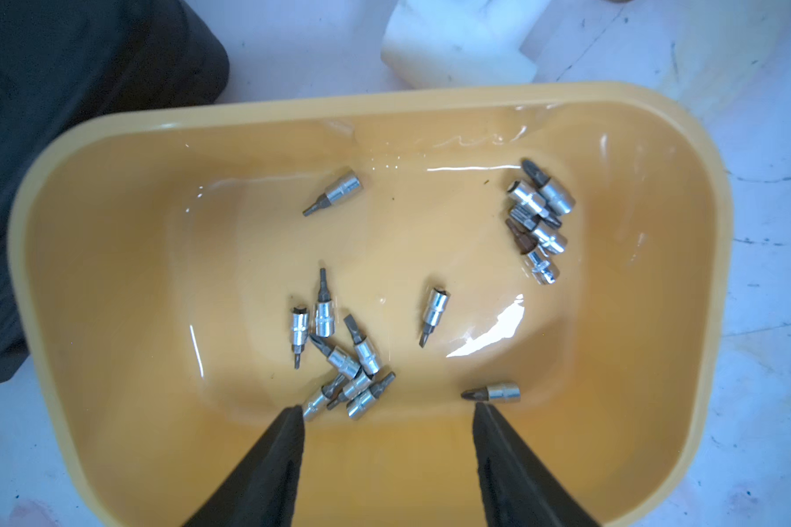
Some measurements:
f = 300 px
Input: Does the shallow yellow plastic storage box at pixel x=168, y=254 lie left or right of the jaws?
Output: Left
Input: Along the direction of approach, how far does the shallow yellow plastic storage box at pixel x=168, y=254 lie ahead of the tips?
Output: Approx. 0.076 metres
